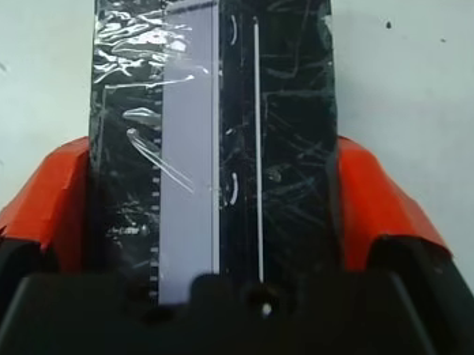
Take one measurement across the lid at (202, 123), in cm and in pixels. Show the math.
Physical size ≈ 6.2 cm
Edge pixels: (90, 125), (335, 122)
Size in the image = √((335 - 90)² + (125 - 122)²) = 245 px
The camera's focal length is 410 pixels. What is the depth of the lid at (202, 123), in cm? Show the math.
Depth = focal length · physical size / size in the image = 410 · 6.2 / 245 = 10.4 cm
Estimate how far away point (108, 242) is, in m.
0.100
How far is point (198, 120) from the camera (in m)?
0.103
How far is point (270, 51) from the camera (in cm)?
10.5
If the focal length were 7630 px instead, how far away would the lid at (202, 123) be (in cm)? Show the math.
Depth = focal length · physical size / size in the image = 7630 · 6.2 / 245 = 193.1 cm
